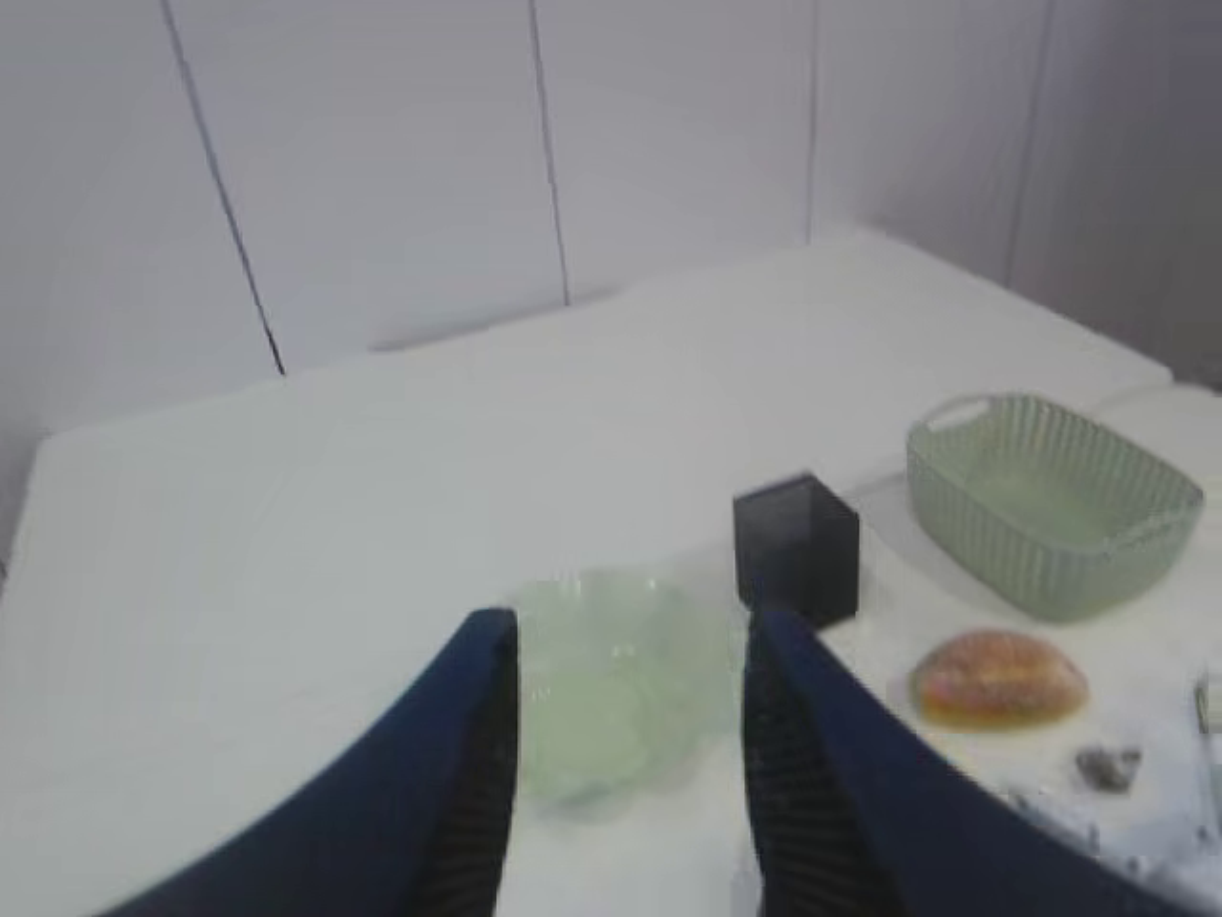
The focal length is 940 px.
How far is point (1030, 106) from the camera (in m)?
1.432
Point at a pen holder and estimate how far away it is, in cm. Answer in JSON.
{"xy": [797, 551], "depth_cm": 69.8}
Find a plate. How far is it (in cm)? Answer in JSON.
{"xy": [613, 684], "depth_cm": 72.0}
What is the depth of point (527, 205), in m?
1.223
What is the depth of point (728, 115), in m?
1.265
